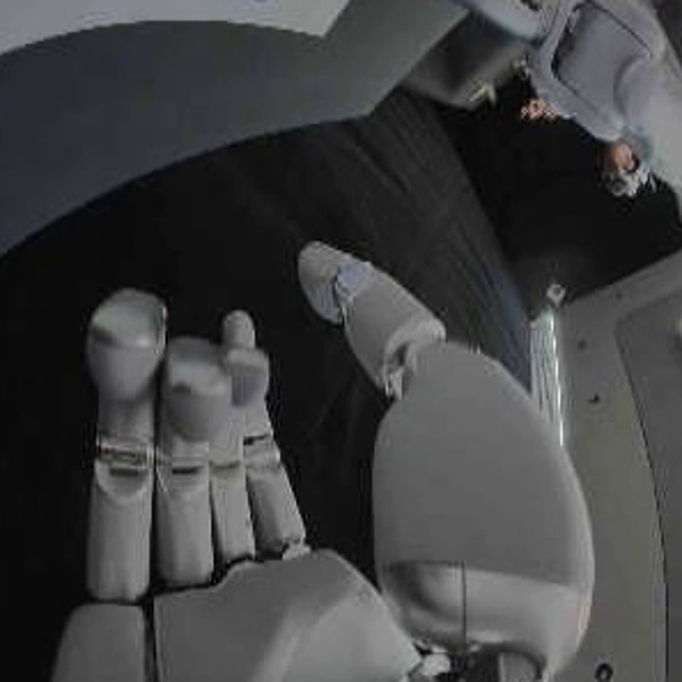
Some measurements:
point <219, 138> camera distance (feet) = 1.2
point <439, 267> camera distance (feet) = 5.7
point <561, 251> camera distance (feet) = 9.8
